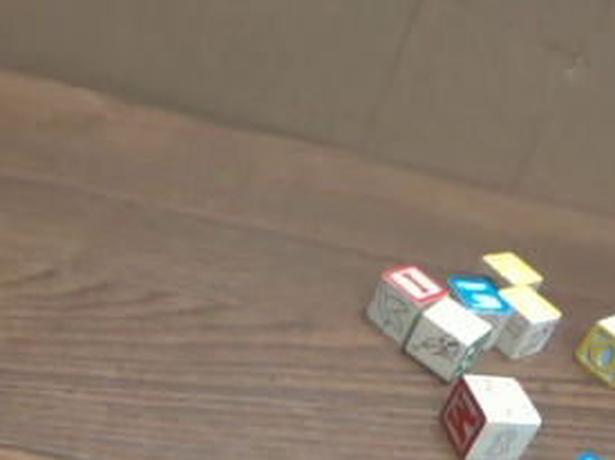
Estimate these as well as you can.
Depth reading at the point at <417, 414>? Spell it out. three hundred seventy-three millimetres
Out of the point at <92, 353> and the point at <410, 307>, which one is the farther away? the point at <410, 307>
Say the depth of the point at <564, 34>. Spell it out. six hundred three millimetres
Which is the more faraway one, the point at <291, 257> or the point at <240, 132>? the point at <240, 132>
